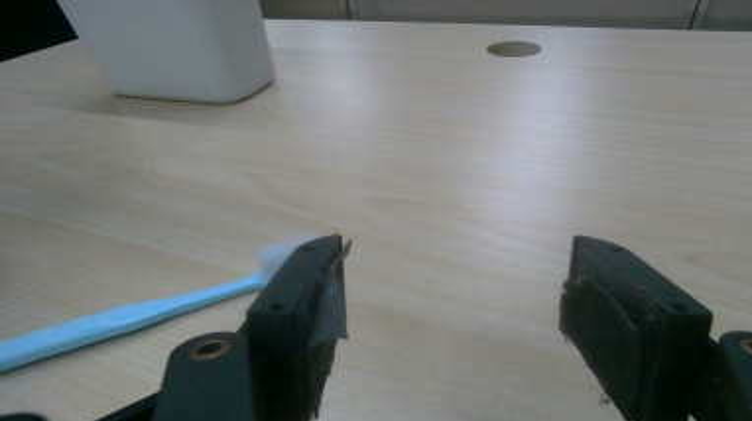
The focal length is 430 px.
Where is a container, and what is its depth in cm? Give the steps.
Position in the image: (168, 44)
Endpoints: (89, 52), (270, 52)
Size in the image = 270 - 89 = 181 px
Actual size ≈ 14.0 cm
Distance from the camera = focal length · actual size / size in the image = 430 · 14.0 / 181 = 33.3 cm
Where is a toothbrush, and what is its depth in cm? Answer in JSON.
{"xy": [126, 317], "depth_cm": 16.5}
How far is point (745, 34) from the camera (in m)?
0.386
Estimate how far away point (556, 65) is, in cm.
35.9
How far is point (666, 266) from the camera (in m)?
0.174
